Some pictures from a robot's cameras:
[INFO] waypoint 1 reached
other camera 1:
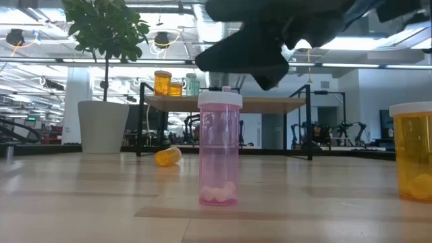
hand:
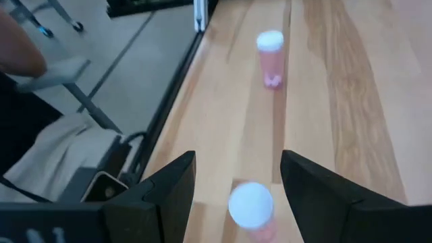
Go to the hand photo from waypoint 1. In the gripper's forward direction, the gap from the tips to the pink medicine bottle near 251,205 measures 0.7cm.
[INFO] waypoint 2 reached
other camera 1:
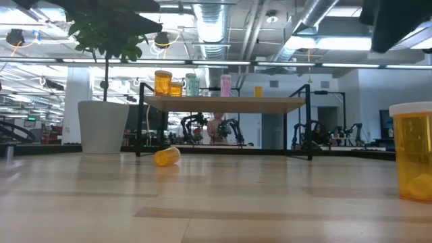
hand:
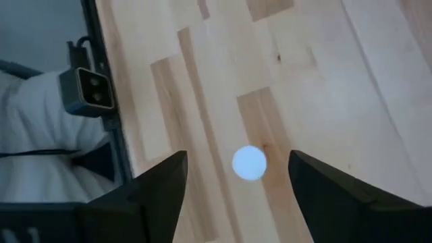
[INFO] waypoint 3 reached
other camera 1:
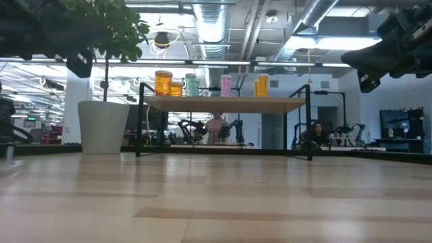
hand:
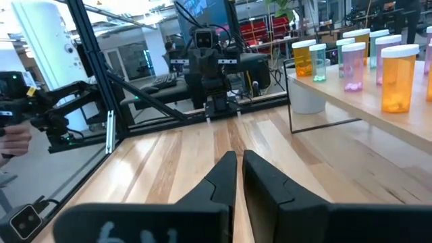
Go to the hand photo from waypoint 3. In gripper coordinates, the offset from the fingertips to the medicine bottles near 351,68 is 16.9cm right, 2.1cm up and 20.4cm forward.
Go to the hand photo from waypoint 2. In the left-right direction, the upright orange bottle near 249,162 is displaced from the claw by 1.3cm right.
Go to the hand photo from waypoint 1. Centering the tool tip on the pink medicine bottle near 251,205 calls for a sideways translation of 0.8cm right.
